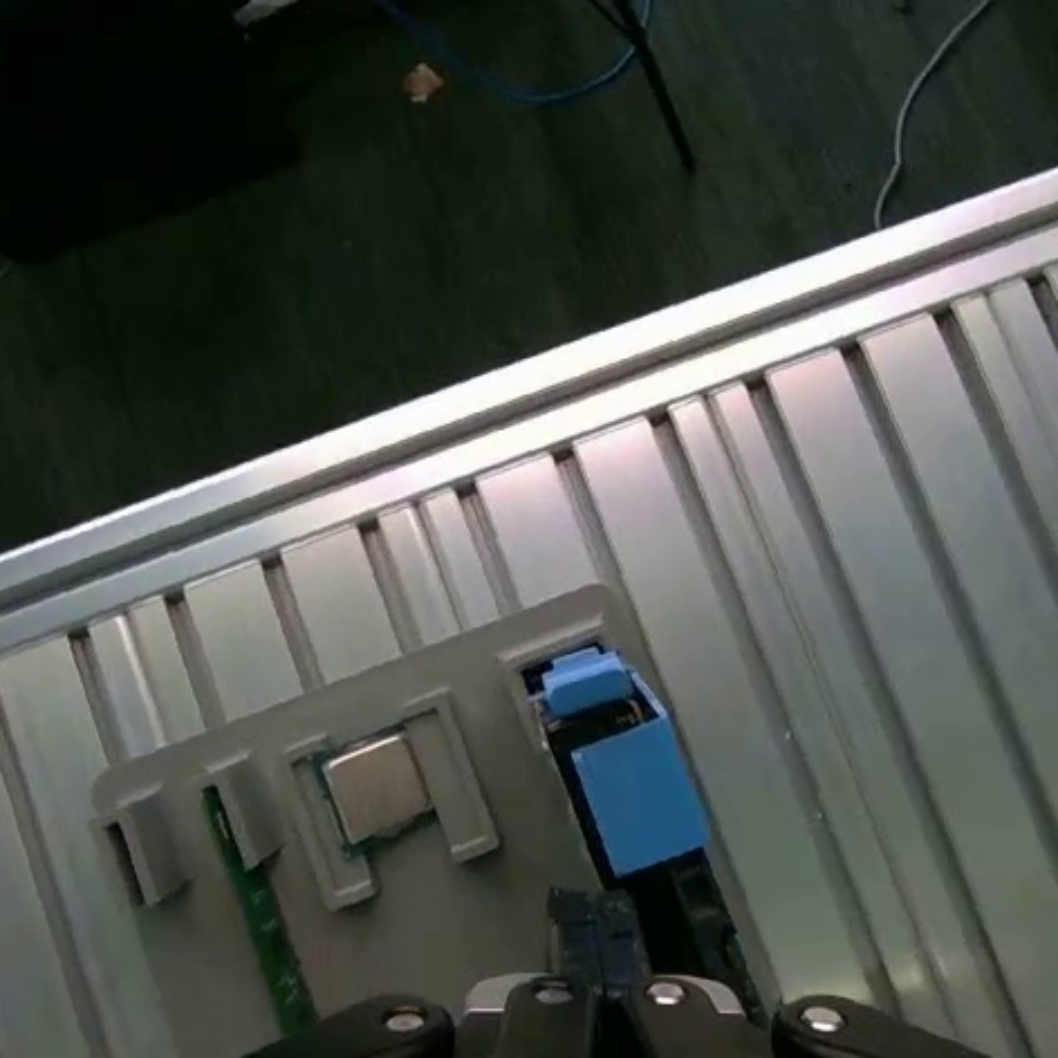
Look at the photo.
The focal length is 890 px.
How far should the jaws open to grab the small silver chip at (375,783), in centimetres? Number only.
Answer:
3.1
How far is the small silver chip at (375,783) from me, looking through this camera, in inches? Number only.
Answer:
12.3
